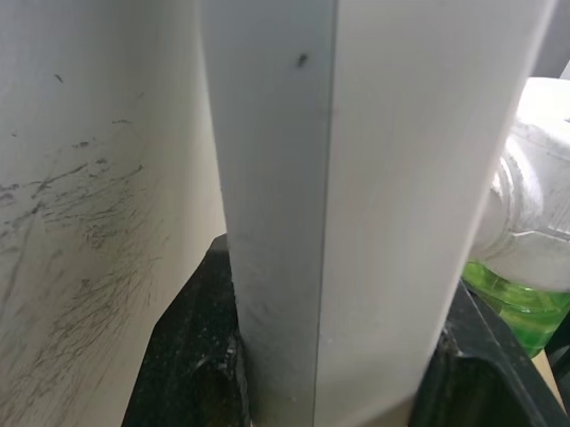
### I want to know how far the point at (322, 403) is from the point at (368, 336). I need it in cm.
1.5 centimetres

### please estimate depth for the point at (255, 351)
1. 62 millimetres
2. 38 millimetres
1

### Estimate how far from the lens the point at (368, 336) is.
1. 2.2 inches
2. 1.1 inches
1

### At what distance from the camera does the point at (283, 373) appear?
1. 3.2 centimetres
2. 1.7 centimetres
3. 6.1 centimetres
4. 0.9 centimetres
3

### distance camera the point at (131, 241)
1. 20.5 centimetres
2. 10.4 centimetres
2

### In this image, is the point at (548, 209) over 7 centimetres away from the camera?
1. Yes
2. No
1

